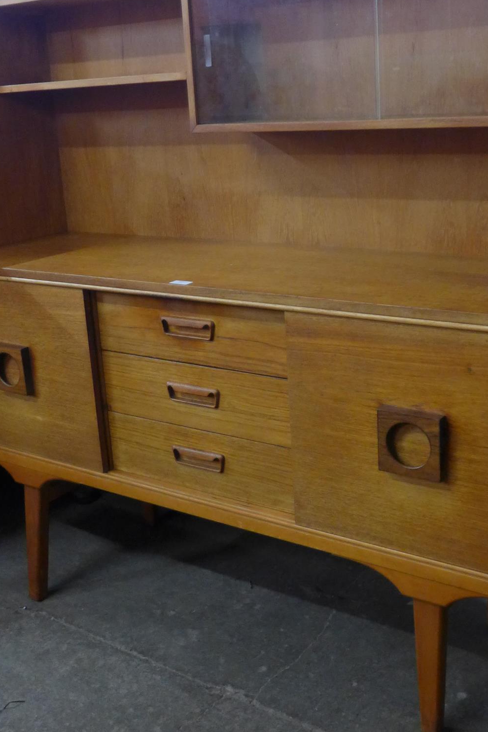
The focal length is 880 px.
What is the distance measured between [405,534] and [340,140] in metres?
0.92

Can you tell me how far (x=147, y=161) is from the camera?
7.71 feet

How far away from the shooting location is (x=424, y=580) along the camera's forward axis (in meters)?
1.58

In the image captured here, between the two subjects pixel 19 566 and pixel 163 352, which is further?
pixel 19 566

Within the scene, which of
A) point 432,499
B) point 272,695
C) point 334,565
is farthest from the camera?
point 334,565

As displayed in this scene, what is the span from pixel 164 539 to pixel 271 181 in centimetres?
102

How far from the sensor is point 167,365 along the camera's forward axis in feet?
6.05

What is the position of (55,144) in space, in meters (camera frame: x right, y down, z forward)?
(-0.54, -0.63, 2.49)

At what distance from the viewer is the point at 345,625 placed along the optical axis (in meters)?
2.00

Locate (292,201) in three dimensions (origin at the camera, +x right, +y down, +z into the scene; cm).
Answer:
(12, -40, 211)

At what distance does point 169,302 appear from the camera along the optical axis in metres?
1.79

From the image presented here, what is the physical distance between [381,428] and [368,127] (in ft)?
2.03

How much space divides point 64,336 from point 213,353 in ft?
1.30

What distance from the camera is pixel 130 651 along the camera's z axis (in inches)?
77.9

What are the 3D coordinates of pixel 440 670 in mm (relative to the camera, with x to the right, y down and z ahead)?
(358, 551, 1618)

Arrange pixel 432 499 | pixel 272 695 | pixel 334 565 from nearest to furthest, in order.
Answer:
pixel 432 499 → pixel 272 695 → pixel 334 565

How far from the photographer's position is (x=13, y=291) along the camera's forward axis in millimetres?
2024

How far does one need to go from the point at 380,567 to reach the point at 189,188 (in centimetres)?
114

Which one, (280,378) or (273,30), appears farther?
(273,30)

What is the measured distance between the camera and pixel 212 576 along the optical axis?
225 centimetres

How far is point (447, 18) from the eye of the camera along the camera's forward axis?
5.80 ft

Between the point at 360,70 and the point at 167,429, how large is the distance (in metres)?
0.91

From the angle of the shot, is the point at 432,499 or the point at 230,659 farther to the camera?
the point at 230,659
